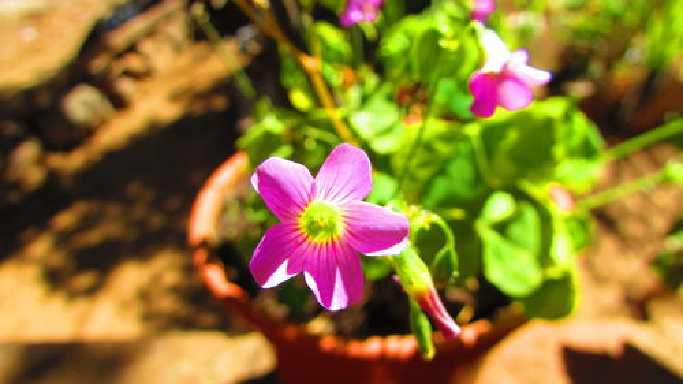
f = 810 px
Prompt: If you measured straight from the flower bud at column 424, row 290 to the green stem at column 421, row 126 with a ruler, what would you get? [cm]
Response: around 6.3 centimeters

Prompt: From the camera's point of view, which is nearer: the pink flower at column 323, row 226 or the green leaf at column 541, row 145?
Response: the pink flower

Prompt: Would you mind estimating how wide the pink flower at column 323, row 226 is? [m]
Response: around 0.030 meters

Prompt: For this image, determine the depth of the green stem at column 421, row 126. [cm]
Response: around 21.4 centimeters

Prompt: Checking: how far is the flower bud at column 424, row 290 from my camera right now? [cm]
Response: around 16.2 centimeters

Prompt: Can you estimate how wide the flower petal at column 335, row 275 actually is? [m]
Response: around 0.011 meters

